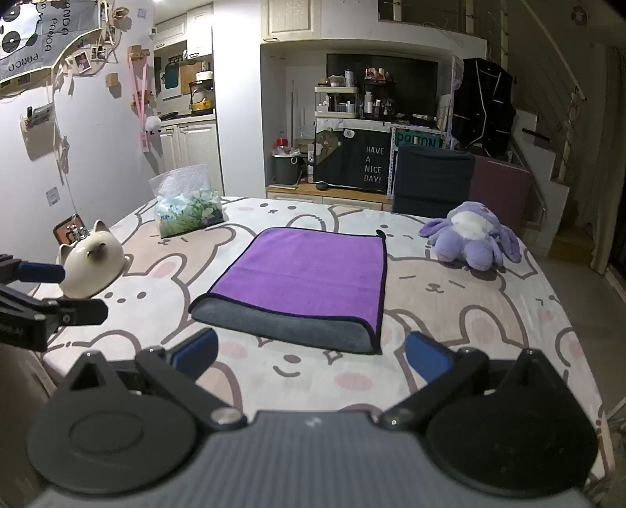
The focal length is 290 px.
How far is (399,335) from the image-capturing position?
0.416 m

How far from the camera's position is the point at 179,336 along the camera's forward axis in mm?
409

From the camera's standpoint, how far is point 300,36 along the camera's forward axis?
1.631 metres

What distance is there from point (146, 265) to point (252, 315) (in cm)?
32.3

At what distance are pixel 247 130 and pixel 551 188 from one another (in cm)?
255.9

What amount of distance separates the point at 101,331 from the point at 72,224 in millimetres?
260

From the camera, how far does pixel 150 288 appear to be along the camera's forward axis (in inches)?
19.82

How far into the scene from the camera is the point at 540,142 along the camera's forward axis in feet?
5.089

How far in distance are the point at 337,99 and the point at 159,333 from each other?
2.193 metres

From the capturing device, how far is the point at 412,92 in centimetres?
204.0

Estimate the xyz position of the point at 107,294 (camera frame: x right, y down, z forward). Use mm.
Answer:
(-419, 59, 484)

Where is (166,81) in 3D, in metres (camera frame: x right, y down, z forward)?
(-1.654, -2.086, 2.500)

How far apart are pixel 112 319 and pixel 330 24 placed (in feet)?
7.108

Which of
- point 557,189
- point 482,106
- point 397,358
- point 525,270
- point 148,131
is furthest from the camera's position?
point 557,189

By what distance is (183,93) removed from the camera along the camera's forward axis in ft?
8.290

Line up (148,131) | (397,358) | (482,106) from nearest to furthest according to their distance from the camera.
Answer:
1. (397,358)
2. (148,131)
3. (482,106)

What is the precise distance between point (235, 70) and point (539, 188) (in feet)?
8.585

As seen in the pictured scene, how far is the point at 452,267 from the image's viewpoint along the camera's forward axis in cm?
56.1

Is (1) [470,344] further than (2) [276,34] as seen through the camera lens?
No

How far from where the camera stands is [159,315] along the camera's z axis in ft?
1.459

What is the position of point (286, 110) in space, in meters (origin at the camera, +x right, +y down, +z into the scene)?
(-0.245, -1.434, 2.411)

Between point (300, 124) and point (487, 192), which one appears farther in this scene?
point (300, 124)

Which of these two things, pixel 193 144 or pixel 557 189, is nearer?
pixel 557 189
